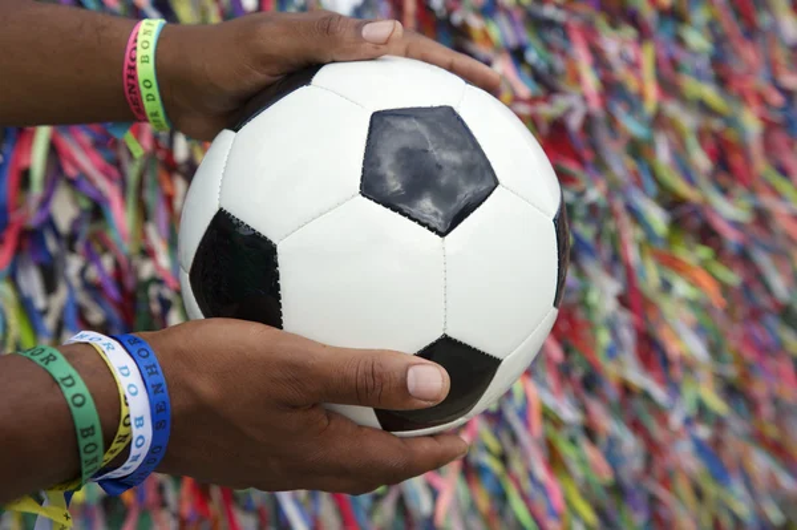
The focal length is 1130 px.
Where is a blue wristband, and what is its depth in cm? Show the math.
Location: (156, 413)
Endpoints: (141, 482), (149, 346)
Size in the image = √((149 − 141)² + (482 − 346)²) = 136 px
Physical size ≈ 7.3 cm
Depth = focal length × physical size ÷ size in the image = 1130 × 7.3 ÷ 136 = 60.7 cm
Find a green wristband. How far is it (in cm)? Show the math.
Location: (76, 407)
Endpoints: (47, 346), (100, 466)
Size in the image = √((100 − 47)² + (466 − 346)²) = 131 px
Physical size ≈ 6.8 cm
Depth = focal length × physical size ÷ size in the image = 1130 × 6.8 ÷ 131 = 58.7 cm
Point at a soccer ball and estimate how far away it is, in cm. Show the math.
Location: (384, 227)
Endpoints: (206, 158), (559, 296)
Size in the image = √((559 − 206)² + (296 − 158)²) = 379 px
Physical size ≈ 20.7 cm
Depth = focal length × physical size ÷ size in the image = 1130 × 20.7 ÷ 379 = 61.7 cm
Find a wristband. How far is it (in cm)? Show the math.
Location: (133, 403)
Endpoints: (114, 340), (126, 489)
Size in the image = √((126 − 114)² + (489 − 340)²) = 149 px
Physical size ≈ 7.8 cm
Depth = focal length × physical size ÷ size in the image = 1130 × 7.8 ÷ 149 = 59.2 cm
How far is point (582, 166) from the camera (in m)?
0.988
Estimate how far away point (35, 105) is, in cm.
74.3
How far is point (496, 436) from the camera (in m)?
0.967
